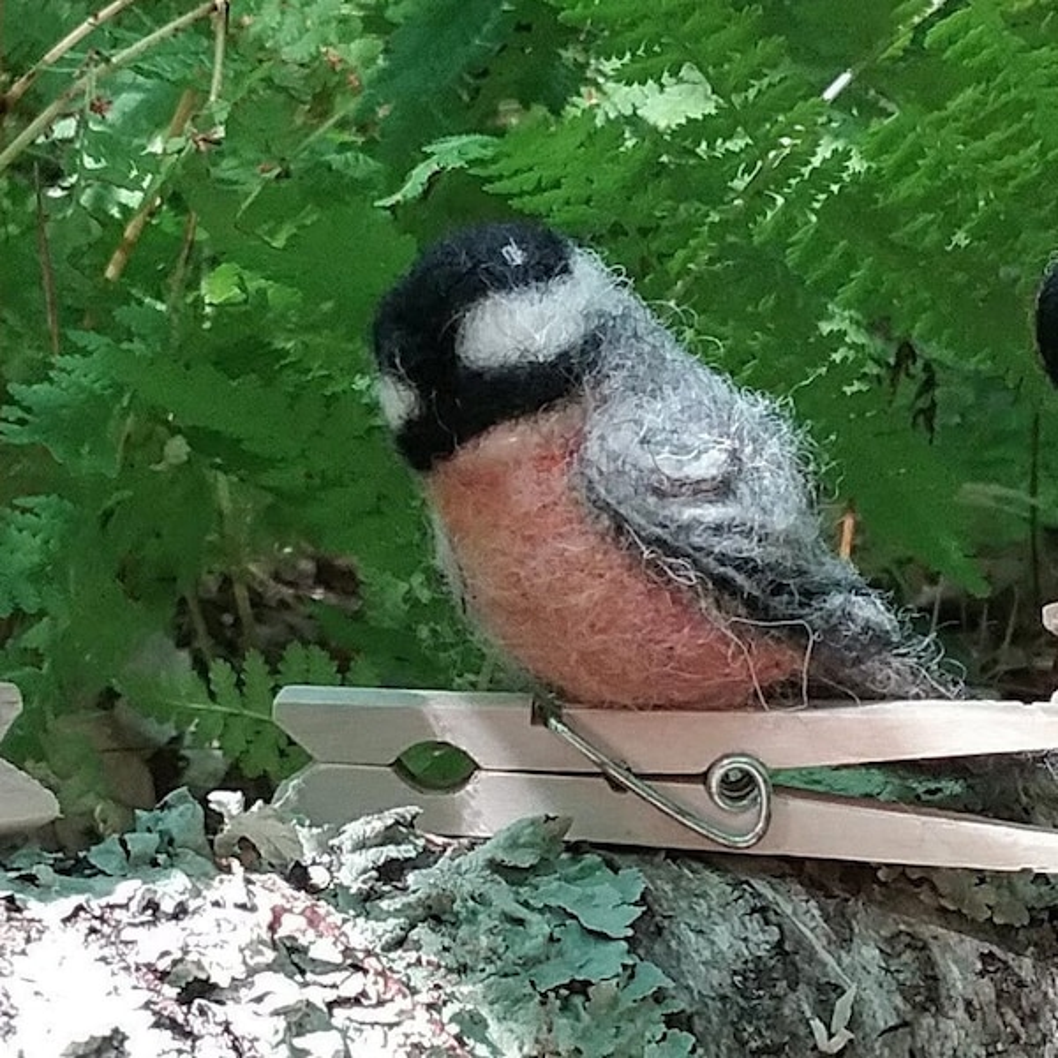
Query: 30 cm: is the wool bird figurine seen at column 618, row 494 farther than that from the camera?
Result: No.
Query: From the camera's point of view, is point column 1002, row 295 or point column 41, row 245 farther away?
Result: Point column 41, row 245.
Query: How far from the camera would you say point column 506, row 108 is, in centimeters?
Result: Approx. 27.0 cm.
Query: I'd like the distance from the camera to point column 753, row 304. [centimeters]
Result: Approx. 22.7 cm.
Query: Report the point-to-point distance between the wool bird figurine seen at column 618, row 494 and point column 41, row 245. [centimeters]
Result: Approx. 9.5 cm.
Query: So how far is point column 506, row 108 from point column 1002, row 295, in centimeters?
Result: Approx. 6.8 cm.
